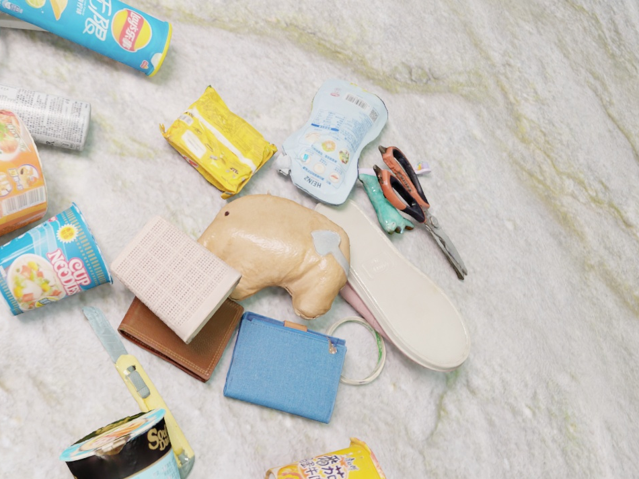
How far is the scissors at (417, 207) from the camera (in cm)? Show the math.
Edges: (389, 146), (460, 279)
Real size across the line of sight ≈ 20.7 cm
Apparent size = √((460 - 389)² + (279 - 146)²) = 151 px
Focal length ≈ 620 px
Depth = focal length · real size / apparent size = 620 · 20.7 / 151 = 85.0 cm
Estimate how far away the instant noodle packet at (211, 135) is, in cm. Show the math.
Edges: (186, 109), (252, 176)
Real size across the line of sight ≈ 11.9 cm
Apparent size = √((252 - 186)² + (176 - 109)²) = 94 px
Depth = focal length · real size / apparent size = 620 · 11.9 / 94 = 78.5 cm
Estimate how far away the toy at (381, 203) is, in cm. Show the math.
Edges: (360, 168), (408, 229)
Real size across the line of sight ≈ 10.6 cm
Apparent size = √((408 - 360)² + (229 - 168)²) = 78 px
Depth = focal length · real size / apparent size = 620 · 10.6 / 78 = 84.3 cm
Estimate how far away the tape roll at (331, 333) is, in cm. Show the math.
Edges: (348, 317), (368, 384)
Real size across the line of sight ≈ 8.9 cm
Apparent size = √((368 - 348)² + (384 - 317)²) = 70 px
Depth = focal length · real size / apparent size = 620 · 8.9 / 70 = 78.8 cm
